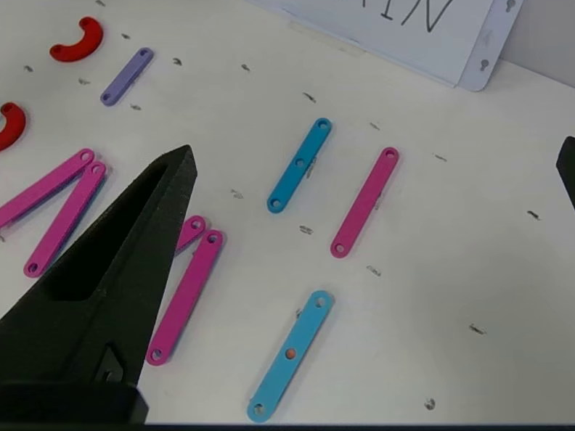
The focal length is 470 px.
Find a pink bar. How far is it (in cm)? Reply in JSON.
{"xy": [364, 203], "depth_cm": 46.8}
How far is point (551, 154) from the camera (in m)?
0.49
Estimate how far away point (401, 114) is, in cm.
52.0
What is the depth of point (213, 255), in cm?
44.8
